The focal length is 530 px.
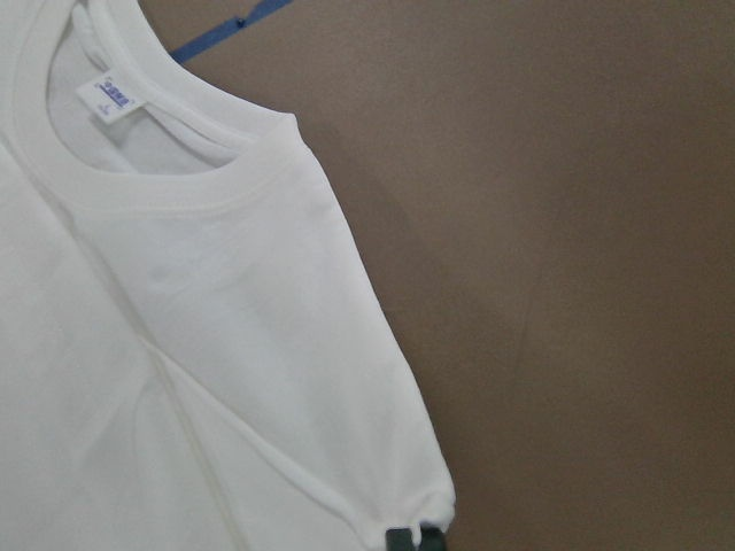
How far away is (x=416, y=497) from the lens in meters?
0.17

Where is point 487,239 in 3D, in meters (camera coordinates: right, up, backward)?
(0.057, 0.016, -0.253)

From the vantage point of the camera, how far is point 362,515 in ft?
0.65

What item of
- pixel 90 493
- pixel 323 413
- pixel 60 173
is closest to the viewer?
pixel 323 413

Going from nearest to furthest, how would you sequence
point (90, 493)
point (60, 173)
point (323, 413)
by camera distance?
point (323, 413) < point (90, 493) < point (60, 173)

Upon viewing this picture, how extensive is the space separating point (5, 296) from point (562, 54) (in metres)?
0.31

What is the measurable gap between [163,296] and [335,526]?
12.9 centimetres

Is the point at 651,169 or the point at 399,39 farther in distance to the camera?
the point at 399,39

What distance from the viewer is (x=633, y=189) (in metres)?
0.25

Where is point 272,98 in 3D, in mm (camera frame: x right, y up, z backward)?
(-51, 93, -282)

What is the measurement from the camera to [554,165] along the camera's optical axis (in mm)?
259

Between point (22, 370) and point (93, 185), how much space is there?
98mm

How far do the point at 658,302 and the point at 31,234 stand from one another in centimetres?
30.8

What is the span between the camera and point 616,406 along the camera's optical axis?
23.0cm

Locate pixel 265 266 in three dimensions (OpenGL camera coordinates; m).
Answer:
(-0.048, 0.003, -0.246)

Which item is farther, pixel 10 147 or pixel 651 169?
pixel 10 147

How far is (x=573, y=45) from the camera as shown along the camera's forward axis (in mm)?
273

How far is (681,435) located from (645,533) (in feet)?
0.14

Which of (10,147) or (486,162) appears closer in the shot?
(486,162)

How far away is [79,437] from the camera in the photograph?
9.71 inches

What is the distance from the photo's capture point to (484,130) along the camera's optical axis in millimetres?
267

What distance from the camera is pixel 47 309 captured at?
0.26 metres

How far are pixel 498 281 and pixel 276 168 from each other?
0.12m
